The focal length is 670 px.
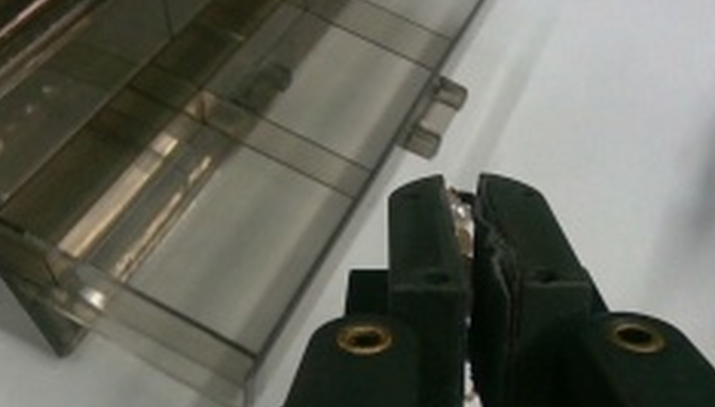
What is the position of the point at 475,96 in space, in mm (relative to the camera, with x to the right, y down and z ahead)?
(54, -49, 303)

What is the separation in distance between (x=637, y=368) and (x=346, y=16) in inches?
11.09

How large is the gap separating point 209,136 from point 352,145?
0.061m

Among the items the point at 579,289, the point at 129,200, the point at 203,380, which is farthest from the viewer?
the point at 129,200

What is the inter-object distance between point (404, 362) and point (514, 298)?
0.017 meters

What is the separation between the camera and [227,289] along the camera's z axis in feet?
0.780

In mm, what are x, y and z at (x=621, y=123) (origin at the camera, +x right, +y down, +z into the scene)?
(122, -37, 299)

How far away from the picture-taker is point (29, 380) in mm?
214

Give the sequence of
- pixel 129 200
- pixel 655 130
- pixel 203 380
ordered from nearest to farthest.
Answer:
pixel 203 380
pixel 129 200
pixel 655 130

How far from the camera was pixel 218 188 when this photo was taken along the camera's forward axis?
262mm

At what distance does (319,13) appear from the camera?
0.974 feet

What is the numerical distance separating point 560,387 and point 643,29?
312 millimetres

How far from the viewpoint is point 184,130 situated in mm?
231

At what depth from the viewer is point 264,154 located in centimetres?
26.7

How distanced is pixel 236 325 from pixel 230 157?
7.3 centimetres

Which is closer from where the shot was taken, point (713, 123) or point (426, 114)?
point (426, 114)

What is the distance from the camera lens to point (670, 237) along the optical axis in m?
0.265

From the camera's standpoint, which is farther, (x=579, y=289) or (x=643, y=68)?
(x=643, y=68)

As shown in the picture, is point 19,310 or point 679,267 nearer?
point 19,310

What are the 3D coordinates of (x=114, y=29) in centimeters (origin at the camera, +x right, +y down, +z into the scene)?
(-6.3, -4.5, 17.7)

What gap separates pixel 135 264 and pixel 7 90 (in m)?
0.099

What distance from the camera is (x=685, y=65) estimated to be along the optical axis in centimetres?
32.6

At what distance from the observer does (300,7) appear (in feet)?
0.901
